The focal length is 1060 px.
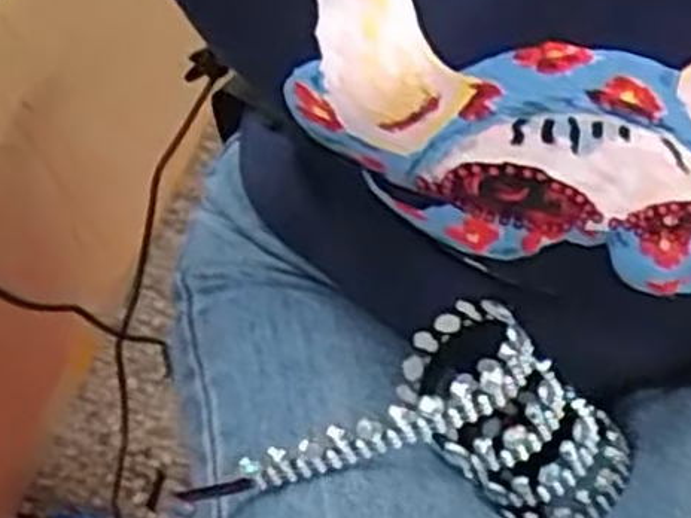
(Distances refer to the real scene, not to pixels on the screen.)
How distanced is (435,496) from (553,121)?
16.1 centimetres

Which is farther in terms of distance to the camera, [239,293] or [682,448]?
[239,293]

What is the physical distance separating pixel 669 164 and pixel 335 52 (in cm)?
9.8

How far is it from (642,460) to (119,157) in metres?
0.497

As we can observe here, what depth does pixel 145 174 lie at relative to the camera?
81.5cm

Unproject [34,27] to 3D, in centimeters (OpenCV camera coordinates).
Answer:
(-20.6, -15.4, 72.1)

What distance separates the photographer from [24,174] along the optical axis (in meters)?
0.738

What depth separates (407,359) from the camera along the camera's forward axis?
0.421 m

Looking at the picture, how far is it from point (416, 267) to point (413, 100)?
0.466 ft

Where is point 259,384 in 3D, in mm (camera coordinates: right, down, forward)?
(-35, 52, 436)

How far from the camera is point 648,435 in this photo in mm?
432

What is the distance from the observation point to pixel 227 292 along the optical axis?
18.77 inches

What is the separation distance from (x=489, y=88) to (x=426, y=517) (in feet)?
0.540

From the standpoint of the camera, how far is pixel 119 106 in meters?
0.785

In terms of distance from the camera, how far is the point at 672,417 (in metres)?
0.428

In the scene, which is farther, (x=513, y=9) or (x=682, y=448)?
(x=682, y=448)

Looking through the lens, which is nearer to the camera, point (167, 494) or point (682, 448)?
point (682, 448)

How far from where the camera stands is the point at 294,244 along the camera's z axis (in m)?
0.483

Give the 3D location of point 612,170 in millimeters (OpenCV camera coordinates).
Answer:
(77, -25, 302)

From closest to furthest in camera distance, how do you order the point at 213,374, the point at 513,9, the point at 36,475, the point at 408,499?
1. the point at 513,9
2. the point at 408,499
3. the point at 213,374
4. the point at 36,475

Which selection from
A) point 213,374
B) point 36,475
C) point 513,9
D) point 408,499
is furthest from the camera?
point 36,475

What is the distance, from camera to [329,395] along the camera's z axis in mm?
420

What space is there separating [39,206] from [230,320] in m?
0.335
